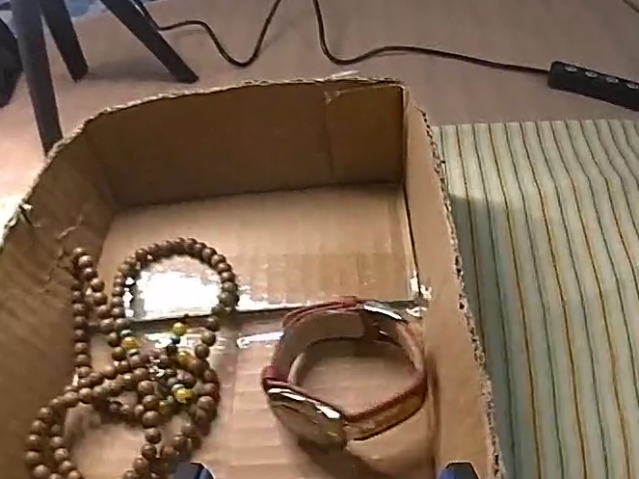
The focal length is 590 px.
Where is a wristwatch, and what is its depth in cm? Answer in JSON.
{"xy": [302, 412], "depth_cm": 20.4}
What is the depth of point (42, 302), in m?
0.23
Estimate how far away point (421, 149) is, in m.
0.23
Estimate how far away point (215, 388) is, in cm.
23.2
